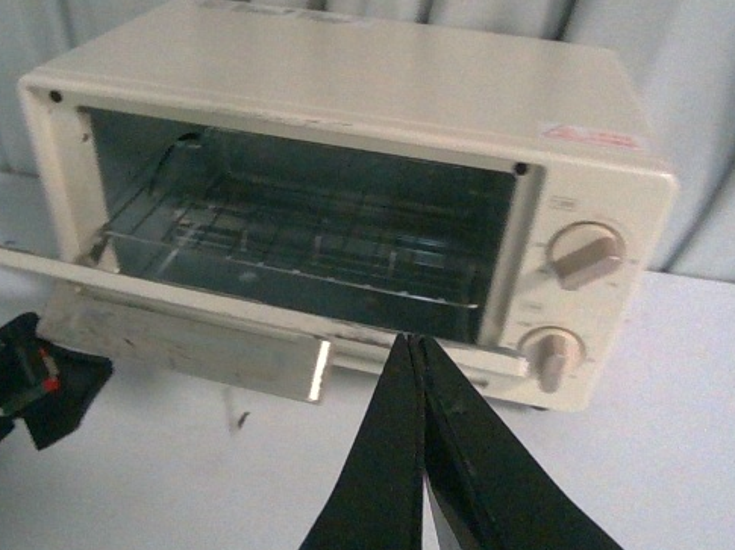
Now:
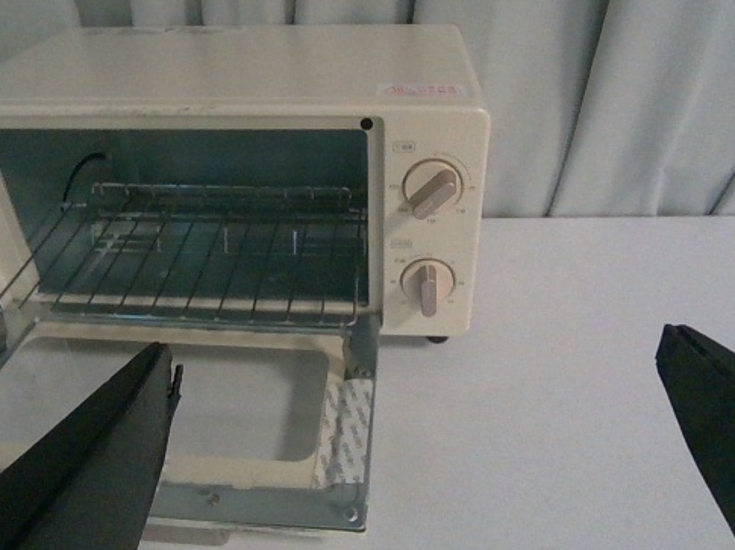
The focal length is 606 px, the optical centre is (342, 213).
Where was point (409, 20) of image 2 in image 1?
[560, 36]
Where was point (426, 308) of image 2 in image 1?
[546, 383]
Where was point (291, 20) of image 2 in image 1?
[426, 17]
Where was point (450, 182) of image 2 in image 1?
[614, 255]
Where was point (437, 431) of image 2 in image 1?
hidden
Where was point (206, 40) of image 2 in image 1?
[332, 30]
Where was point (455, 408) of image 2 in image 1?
hidden
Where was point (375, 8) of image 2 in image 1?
[523, 16]
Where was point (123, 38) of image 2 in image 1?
[239, 16]
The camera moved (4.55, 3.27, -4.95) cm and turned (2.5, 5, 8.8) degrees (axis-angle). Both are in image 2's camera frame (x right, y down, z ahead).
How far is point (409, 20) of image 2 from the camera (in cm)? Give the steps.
Match in image 1: (560, 36)
Lens distortion: small
With the camera's turn undone = (560, 36) rotated by (-2.5, -5, -8.8) degrees = (474, 42)
Parallax in x = 474 - 409 = 65 px
Pixels from centre = 474 - 342 = 132 px
Depth = (focal length × move right - pixels from centre × move ahead) / parallax = (606 × 4.55 - 132 × (-4.95)) / 65 = (2757.3 - (-653.4)) / 65 = 3410.7 / 65 = 52.5 cm
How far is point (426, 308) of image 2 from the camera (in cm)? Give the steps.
Match in image 1: (546, 383)
Lens distortion: small
With the camera's turn undone = (546, 383) rotated by (-2.5, -5, -8.8) degrees = (516, 378)
Parallax in x = 516 - 426 = 90 px
Pixels from centre = 516 - 342 = 174 px
Depth = (focal length × move right - pixels from centre × move ahead) / parallax = (606 × 4.55 - 174 × (-4.95)) / 90 = (2757.3 - (-861.3)) / 90 = 3618.6 / 90 = 40.2 cm
